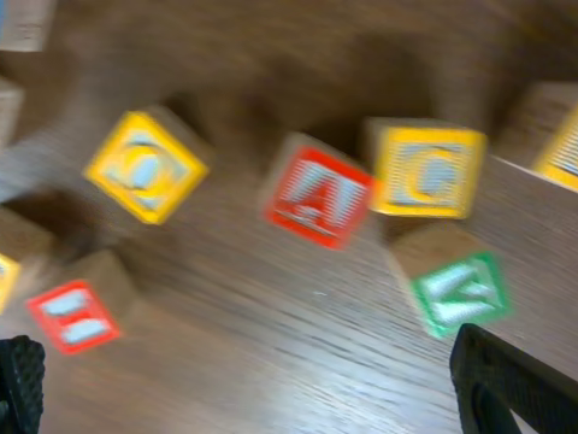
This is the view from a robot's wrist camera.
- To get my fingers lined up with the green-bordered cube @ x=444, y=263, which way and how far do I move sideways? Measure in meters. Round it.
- Right: 0.08 m
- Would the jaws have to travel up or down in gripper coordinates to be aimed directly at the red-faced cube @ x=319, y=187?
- Up
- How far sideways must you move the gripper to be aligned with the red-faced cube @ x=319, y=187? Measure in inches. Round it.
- Right: 1 in
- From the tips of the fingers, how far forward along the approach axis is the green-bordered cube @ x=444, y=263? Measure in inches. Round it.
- ~2 in
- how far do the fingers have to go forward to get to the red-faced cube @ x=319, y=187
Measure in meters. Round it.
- ~0.05 m
